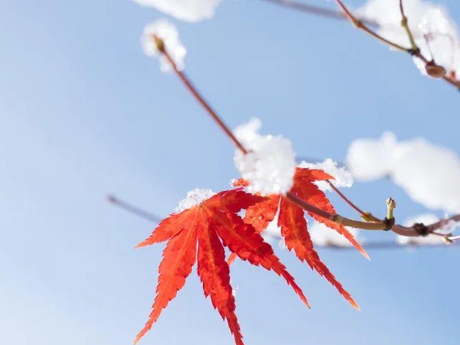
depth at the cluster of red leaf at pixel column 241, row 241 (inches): 6.5
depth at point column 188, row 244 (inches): 6.7
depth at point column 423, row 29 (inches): 7.8
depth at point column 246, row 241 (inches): 6.4
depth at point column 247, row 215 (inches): 6.7
